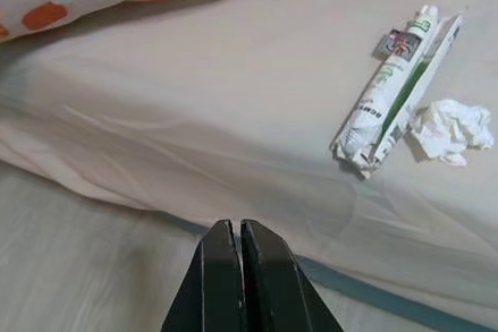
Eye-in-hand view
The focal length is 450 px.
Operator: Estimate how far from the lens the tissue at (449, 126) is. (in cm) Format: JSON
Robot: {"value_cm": 29.4}
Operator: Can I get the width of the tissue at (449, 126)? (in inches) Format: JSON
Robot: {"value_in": 2.0}
